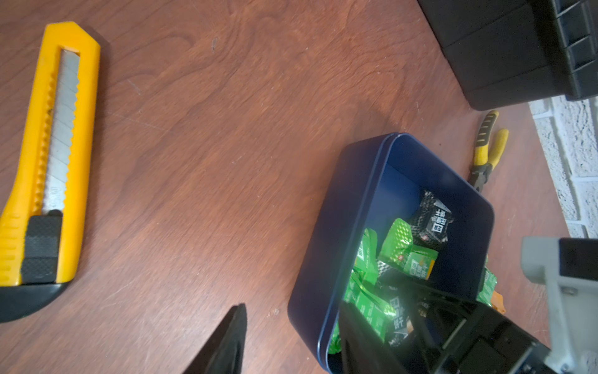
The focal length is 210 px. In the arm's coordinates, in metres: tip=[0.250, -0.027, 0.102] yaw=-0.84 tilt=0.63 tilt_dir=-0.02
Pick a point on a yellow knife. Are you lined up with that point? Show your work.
Yellow knife: pixel (49, 162)
Spot straight below the gripper: (247, 251)
Gap right in the image ≈ -0.113 m
Gap up in the image ≈ 0.066 m
Image right, in the arm's axes = (cos(yaw), sin(yaw)) = (cos(-0.84), sin(-0.84)) = (0.667, -0.745)
Image up, in the arm's axes = (-sin(yaw), cos(yaw)) = (0.745, 0.667)
Move = gap right × image right + gap up × image up = -0.113 × (0.667, -0.745) + 0.066 × (0.745, 0.667) = (-0.026, 0.128) m
New position = tip + move = (0.250, -0.027) + (-0.026, 0.128) = (0.224, 0.101) m
Length of the move = √((-0.026)² + 0.128²) = 0.131 m
Lined up (within 0.02 m)? 0.131 ≥ 0.02, so no
